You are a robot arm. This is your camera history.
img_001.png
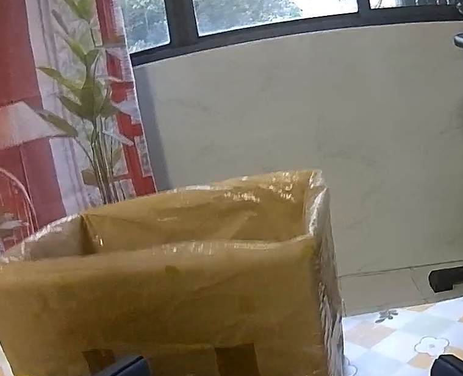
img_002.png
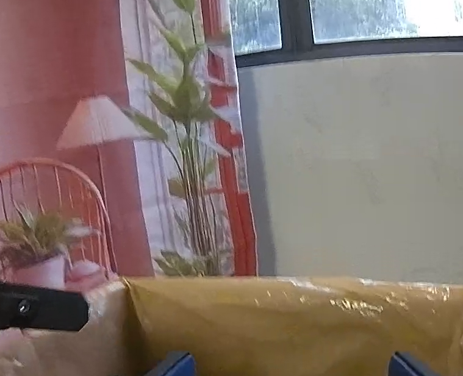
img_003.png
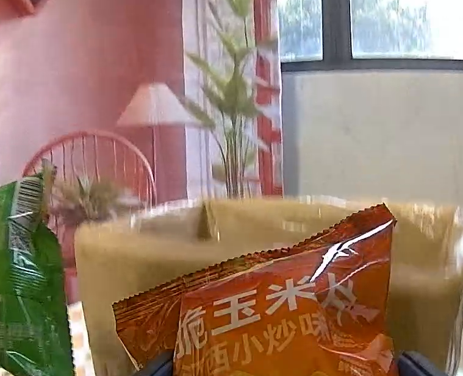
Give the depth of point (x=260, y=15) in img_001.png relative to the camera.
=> I'd say 1.79 m.
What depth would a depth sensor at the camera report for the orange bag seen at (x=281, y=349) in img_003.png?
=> Roughly 0.11 m.
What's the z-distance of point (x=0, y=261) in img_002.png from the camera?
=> Looks like 1.00 m.
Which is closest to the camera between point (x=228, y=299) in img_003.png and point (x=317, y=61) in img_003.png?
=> Point (x=228, y=299) in img_003.png is nearer.
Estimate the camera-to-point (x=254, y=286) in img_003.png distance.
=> Estimated at 0.13 m.
